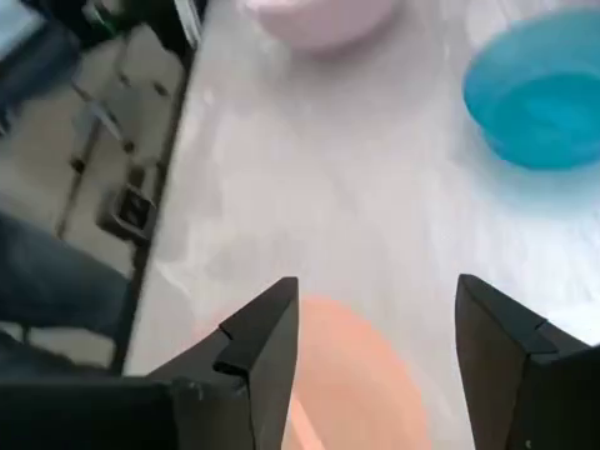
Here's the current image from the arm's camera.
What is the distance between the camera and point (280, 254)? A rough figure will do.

about 36 cm

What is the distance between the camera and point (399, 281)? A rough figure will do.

about 30 cm

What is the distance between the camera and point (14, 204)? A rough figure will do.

about 242 cm

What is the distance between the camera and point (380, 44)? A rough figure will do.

about 43 cm

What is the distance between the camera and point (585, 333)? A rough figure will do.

about 23 cm

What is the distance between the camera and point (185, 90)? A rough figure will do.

about 56 cm

